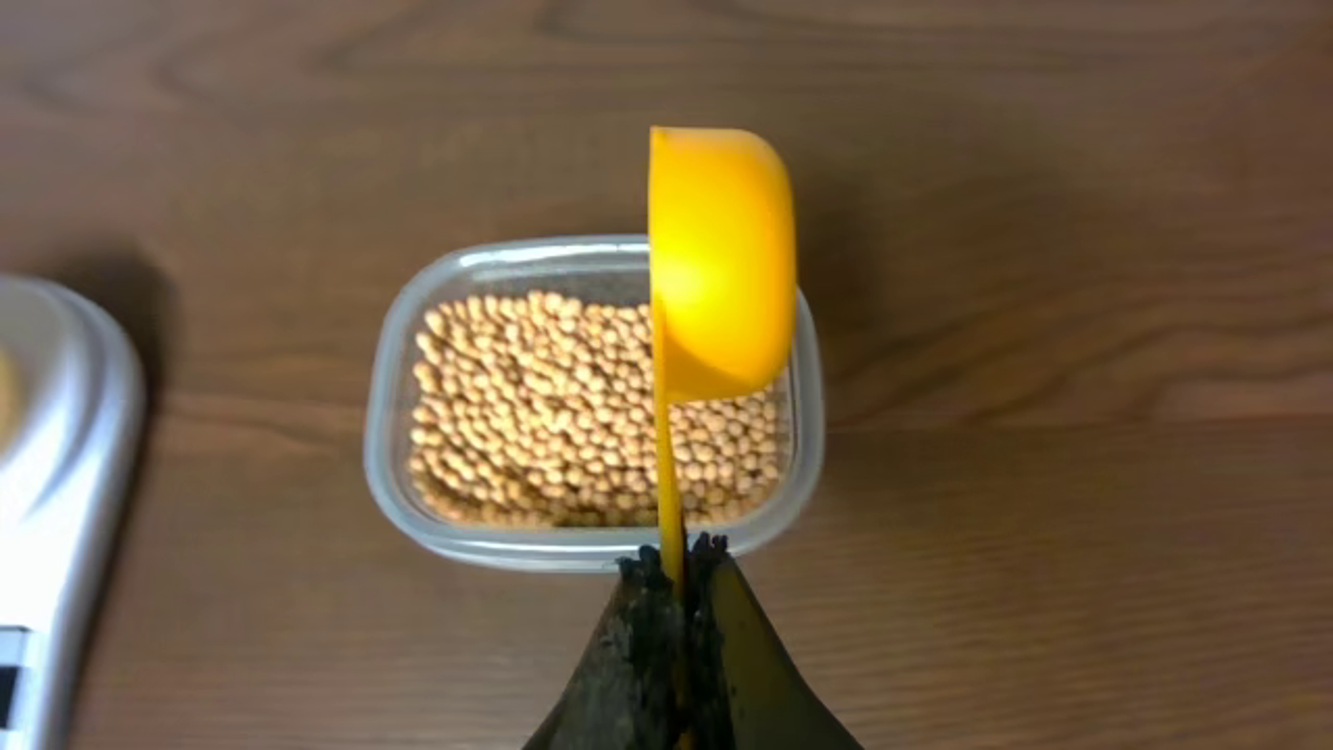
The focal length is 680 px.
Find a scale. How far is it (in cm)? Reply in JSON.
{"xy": [71, 382], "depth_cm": 29.8}
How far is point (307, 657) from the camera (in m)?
0.284
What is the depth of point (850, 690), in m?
0.263
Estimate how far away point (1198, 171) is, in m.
0.333
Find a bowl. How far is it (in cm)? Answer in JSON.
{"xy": [590, 269], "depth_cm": 26.3}
